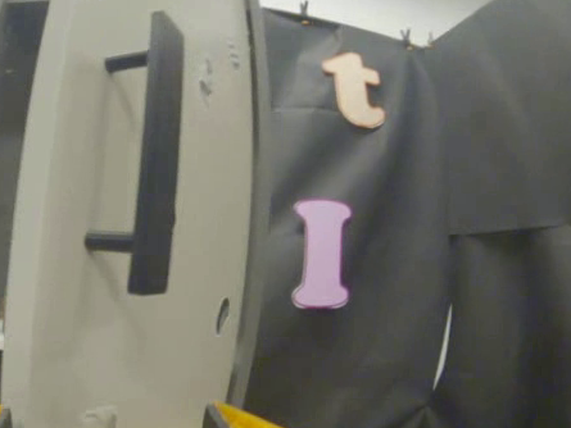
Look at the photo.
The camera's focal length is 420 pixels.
Q1. How do point column 284, row 74 and point column 262, row 333 compare, which is closer to the camera?
A1. Point column 262, row 333.

Q2. What's the range from the camera to point column 440, row 338?
A2. Roughly 119.8 cm.

Q3. Say which is nearer to the lens: point column 239, row 155 or point column 430, row 180.
A3. Point column 239, row 155.

